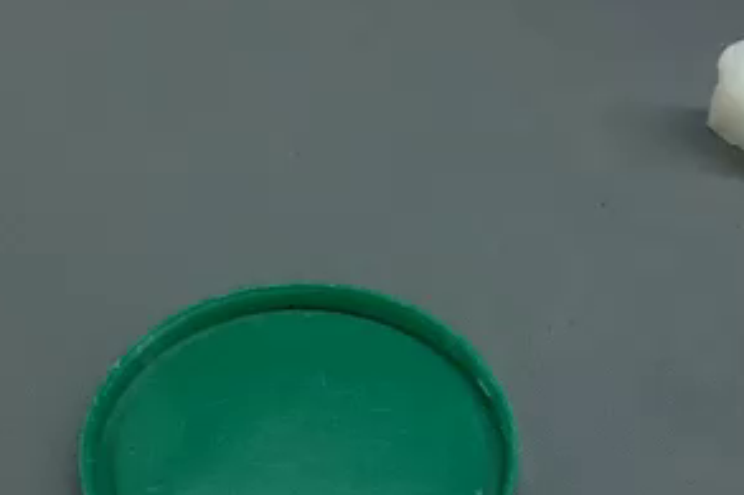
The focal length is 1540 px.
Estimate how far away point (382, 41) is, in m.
0.410
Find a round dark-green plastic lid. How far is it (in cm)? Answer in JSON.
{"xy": [295, 455], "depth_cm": 31.2}
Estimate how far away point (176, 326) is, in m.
0.329
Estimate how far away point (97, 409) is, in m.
0.313
